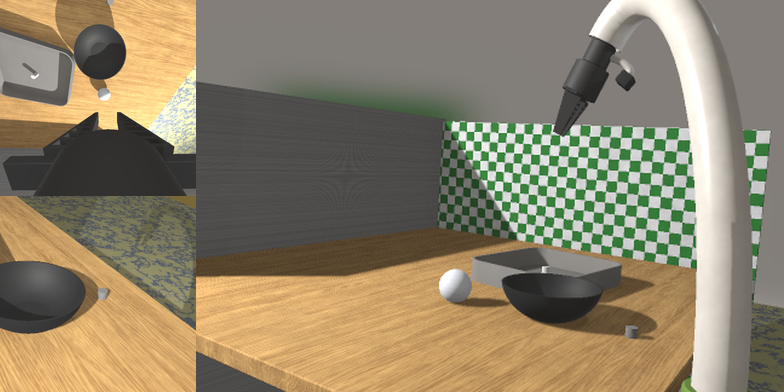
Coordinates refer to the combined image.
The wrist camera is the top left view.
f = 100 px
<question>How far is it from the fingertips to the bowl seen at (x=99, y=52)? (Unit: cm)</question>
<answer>34.5 centimetres</answer>
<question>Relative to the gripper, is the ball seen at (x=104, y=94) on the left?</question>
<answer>yes</answer>
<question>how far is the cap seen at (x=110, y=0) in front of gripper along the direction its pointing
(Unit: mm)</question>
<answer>244 millimetres</answer>
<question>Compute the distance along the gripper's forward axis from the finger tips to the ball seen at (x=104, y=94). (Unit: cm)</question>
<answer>33.0 centimetres</answer>
